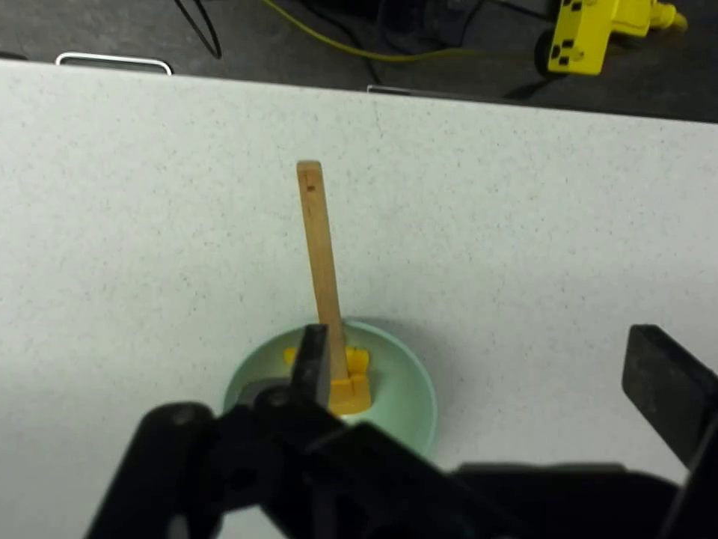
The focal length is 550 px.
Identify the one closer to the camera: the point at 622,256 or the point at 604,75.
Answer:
point at 622,256
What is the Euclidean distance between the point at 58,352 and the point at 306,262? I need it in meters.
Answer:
0.230
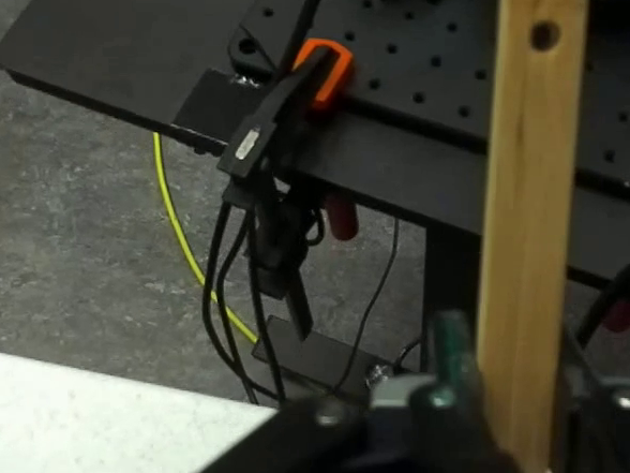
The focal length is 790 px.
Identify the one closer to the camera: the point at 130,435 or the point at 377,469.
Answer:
point at 377,469
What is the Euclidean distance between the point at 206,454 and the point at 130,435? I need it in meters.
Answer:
0.034
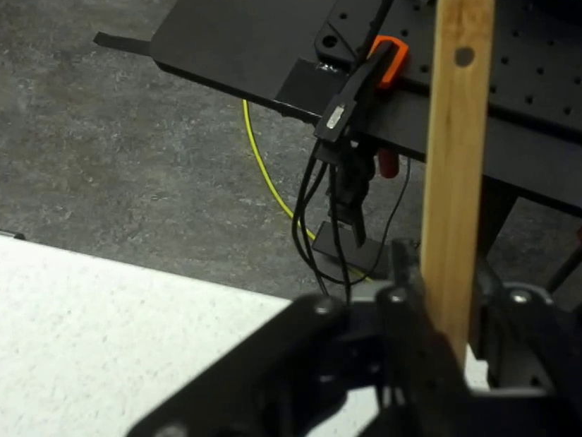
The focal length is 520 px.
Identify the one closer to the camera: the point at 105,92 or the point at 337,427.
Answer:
point at 337,427
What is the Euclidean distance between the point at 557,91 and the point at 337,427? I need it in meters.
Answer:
0.257
